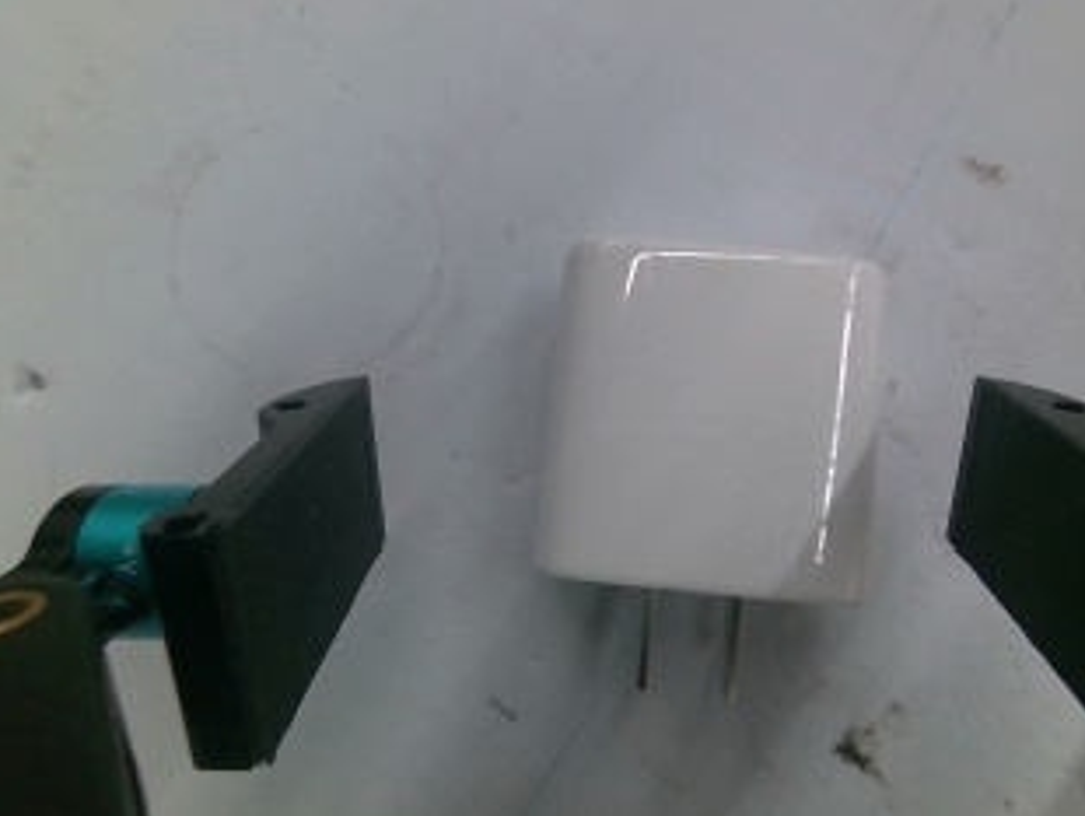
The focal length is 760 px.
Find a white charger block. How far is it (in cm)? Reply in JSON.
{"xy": [705, 495], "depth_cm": 10.1}
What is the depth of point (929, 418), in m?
0.13
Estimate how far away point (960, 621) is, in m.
0.12
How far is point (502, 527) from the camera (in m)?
0.13
